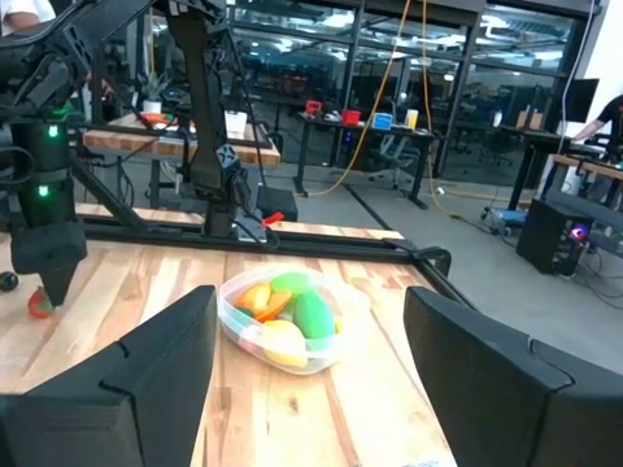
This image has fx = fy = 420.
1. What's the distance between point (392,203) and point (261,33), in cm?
221.5 cm
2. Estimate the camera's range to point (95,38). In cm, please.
41.6 cm
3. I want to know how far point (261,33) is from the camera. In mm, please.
4279 mm
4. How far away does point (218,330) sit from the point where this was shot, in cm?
50.1 cm
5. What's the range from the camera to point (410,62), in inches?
176.1 in
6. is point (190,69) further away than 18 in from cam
Yes
